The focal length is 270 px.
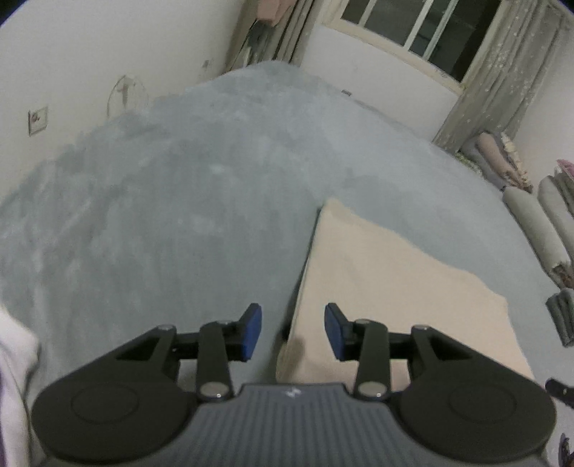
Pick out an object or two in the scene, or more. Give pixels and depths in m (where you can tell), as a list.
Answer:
- wall socket [37, 120]
- folded beige cloth [387, 287]: 0.290 m
- grey bed [179, 215]: 0.248 m

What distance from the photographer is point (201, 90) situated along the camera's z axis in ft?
1.680

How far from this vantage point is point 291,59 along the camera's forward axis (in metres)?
1.847

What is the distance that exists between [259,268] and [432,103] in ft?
8.216

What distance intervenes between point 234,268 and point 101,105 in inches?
48.77

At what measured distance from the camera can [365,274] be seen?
292mm

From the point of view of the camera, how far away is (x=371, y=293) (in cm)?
27.5

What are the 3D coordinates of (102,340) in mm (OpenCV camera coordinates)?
(-133, 64, 141)

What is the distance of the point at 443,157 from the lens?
1.064 m

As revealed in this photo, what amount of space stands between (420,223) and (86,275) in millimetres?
500

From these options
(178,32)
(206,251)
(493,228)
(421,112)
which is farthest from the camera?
(421,112)

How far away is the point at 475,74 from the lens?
1603 mm

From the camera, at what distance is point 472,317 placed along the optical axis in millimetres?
314

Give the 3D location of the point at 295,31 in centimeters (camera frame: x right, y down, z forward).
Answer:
(0.9, -174.9, 163.8)

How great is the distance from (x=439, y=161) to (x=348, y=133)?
51.9 cm

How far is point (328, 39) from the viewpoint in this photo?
175.0 cm

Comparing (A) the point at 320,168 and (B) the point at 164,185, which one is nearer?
(B) the point at 164,185

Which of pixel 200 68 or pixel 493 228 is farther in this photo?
pixel 200 68
